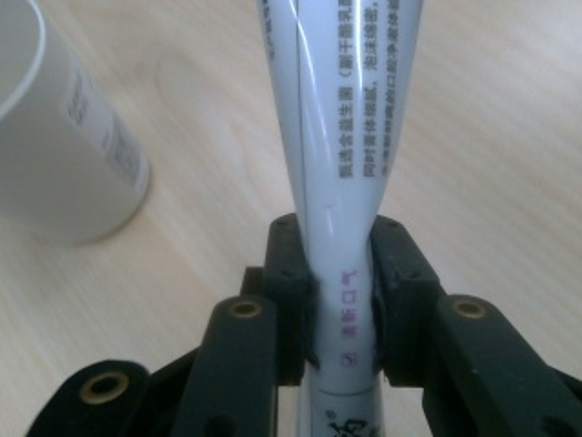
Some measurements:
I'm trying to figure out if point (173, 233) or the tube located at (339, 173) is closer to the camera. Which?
tube located at (339, 173)
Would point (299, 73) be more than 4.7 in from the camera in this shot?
Nope.
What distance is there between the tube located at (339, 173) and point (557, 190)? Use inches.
6.9
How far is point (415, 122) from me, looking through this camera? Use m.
0.218
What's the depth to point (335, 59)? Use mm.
70
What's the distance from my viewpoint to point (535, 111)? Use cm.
21.4
